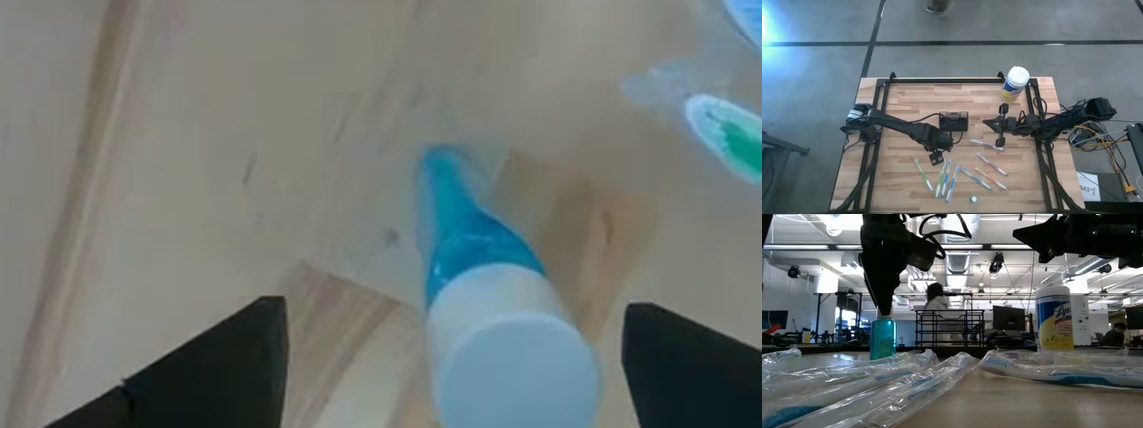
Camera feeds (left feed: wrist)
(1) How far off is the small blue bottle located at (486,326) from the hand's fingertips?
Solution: approximately 18 mm
